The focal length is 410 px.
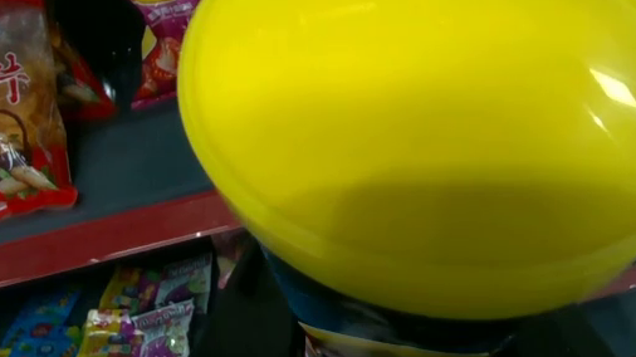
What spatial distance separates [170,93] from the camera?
0.489 m

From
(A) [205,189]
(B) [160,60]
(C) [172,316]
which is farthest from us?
(C) [172,316]

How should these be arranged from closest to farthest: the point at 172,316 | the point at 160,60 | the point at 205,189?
the point at 205,189 < the point at 160,60 < the point at 172,316

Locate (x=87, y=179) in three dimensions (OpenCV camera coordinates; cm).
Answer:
(-22.1, 0.1, 40.9)

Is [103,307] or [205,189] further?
[103,307]

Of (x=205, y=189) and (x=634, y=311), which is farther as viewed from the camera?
(x=634, y=311)

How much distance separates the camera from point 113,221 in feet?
1.190

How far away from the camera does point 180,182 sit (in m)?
0.373

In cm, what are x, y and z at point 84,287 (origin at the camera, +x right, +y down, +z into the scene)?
(-45.7, 21.5, 83.2)

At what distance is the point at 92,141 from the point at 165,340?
1.265ft

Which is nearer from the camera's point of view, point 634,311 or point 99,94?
point 99,94

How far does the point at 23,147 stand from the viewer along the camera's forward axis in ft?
1.250

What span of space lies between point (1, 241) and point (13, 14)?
227 millimetres

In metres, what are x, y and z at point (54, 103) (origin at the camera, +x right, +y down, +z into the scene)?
(-0.264, -0.075, 0.432)

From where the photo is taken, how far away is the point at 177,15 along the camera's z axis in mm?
445

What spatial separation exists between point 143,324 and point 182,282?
0.099 m

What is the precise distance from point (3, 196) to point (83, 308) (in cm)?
50.3

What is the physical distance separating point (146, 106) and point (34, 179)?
6.21 inches

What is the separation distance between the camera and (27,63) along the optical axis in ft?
1.363

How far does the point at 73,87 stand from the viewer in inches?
18.98

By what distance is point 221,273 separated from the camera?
779mm

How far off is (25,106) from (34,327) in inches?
22.48

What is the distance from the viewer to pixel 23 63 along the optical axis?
412mm
